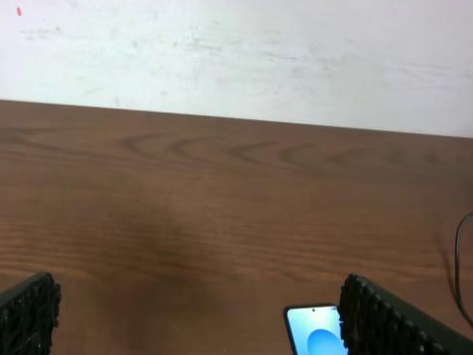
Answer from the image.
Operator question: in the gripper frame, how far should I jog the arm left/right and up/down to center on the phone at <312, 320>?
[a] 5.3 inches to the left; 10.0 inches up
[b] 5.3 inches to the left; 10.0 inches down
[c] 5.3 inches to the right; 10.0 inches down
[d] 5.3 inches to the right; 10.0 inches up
c
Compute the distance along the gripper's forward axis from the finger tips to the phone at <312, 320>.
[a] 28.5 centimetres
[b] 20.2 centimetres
b
